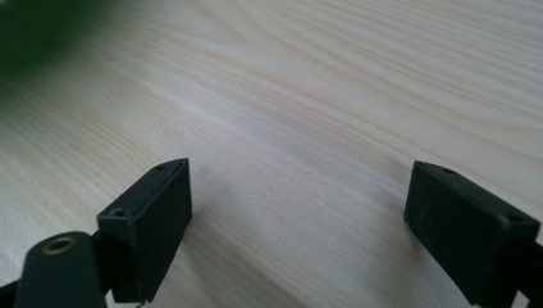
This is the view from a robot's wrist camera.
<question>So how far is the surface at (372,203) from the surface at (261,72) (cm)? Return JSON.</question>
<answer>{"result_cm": 8.0}</answer>
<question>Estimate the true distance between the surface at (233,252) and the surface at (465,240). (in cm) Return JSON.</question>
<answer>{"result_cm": 6.9}</answer>
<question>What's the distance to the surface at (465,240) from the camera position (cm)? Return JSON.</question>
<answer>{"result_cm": 6.8}</answer>
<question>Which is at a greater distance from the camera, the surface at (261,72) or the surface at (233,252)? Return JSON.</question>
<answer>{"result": "surface at (261,72)"}</answer>
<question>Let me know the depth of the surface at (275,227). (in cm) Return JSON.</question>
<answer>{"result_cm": 10.1}</answer>
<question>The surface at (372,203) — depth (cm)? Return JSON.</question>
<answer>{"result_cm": 10.6}</answer>
